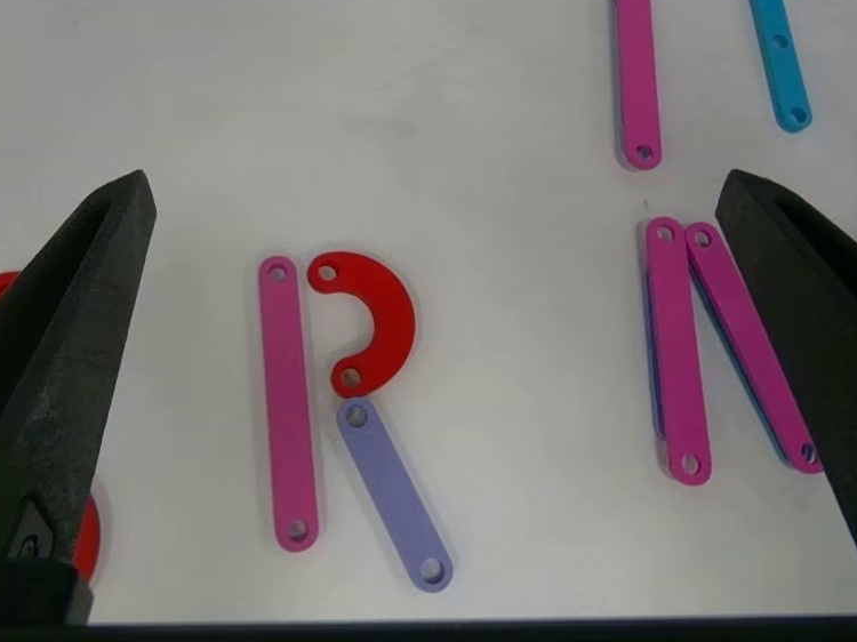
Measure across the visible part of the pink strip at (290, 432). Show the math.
Physical size ≈ 12.9 cm
Opposite edges: (279, 257), (298, 551)
Size in the image = √((298 - 279)² + (551 - 257)²) = 295 px
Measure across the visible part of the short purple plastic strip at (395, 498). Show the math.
Physical size ≈ 8.8 cm
Opposite edges: (348, 400), (440, 589)
Size in the image = √((440 - 348)² + (589 - 400)²) = 210 px
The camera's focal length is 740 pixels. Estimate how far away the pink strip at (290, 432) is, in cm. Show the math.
Distance = focal length · physical size / size in the image = 740 · 12.9 / 295 = 32.4 cm
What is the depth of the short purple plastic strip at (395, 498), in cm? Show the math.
Distance = focal length · physical size / size in the image = 740 · 8.8 / 210 = 31.0 cm
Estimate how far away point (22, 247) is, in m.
0.342
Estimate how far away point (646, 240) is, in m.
0.385
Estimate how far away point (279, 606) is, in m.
0.299
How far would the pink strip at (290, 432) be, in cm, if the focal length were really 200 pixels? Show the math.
Distance = focal length · physical size / size in the image = 200 · 12.9 / 295 = 8.7 cm
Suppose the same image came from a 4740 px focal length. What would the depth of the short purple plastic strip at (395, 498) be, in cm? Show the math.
Distance = focal length · physical size / size in the image = 4740 · 8.8 / 210 = 198.6 cm
